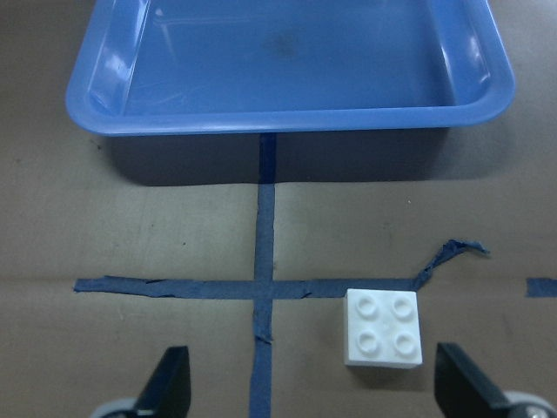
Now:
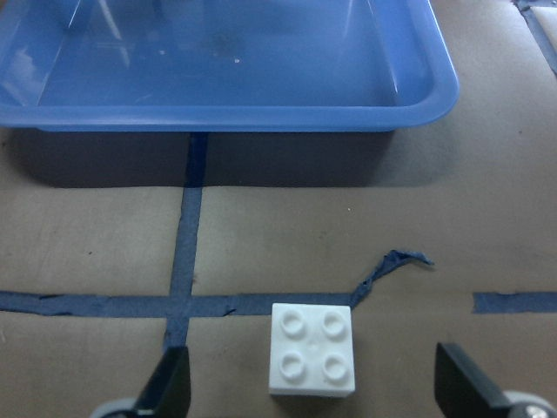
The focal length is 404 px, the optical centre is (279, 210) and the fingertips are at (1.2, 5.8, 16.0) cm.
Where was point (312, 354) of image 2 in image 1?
[385, 333]
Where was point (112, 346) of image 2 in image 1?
[211, 323]
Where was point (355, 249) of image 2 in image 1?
[416, 239]
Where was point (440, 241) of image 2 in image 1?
[496, 231]
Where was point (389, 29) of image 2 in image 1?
[445, 26]
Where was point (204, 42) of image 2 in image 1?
[265, 42]
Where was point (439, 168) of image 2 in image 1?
[494, 161]
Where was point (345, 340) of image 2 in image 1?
[413, 321]
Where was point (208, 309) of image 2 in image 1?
[288, 292]
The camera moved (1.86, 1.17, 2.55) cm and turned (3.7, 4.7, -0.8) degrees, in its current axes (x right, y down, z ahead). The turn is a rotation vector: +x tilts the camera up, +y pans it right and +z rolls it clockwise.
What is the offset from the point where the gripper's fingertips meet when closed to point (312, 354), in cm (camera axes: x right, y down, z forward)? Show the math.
Same point in image 1: (385, 333)
Lens distortion: small
Corrected for the turn = (385, 333) rotated by (-3.7, -4.7, 0.8) degrees = (350, 361)
Disparity in x = 350 − 312 = 38 px
Pixels from centre = 350 − 279 = 71 px
Depth = (focal length × move right − pixels from centre × move ahead) / disparity = (404 × 1.86 − 71 × 2.55) / 38 = (751.44 − 181.05) / 38 = 570.39 / 38 = 15.0 cm
Right of the camera = (x − centre x) × depth / focal length = (312 − 279) × 15.0 / 404 = 1.2 cm
Down from the camera = (y − centre y) × depth / focal length = (354 − 210) × 15.0 / 404 = 5.3 cm
Offset = (right, down, depth) − fingertips = (1.2, 5.3, 15.0) − (1.2, 5.8, 16.0) = (0.0, -0.5, -1.0) cm
Would closing now pinch that exact spot? yes
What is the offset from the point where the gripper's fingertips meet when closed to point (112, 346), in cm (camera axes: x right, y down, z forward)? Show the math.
Same point in image 1: (211, 323)
Lens distortion: small
Corrected for the turn = (211, 323) rotated by (-3.7, -4.7, 0.8) degrees = (173, 353)
Disparity in x = 173 − 112 = 61 px
Pixels from centre = 173 − 279 = -106 px
Depth = (focal length × move right − pixels from centre × move ahead) / disparity = (404 × 1.86 − (-106) × 2.55) / 61 = (751.44 − (-270.3)) / 61 = 1021.74 / 61 = 16.7 cm
Right of the camera = (x − centre x) × depth / focal length = (112 − 279) × 16.7 / 404 = -6.9 cm
Down from the camera = (y − centre y) × depth / focal length = (346 − 210) × 16.7 / 404 = 5.6 cm
Offset = (right, down, depth) − fingertips = (-6.9, 5.6, 16.7) − (1.2, 5.8, 16.0) = (-8.1, -0.2, 0.7) cm
Would closing now pinch that exact spot? no
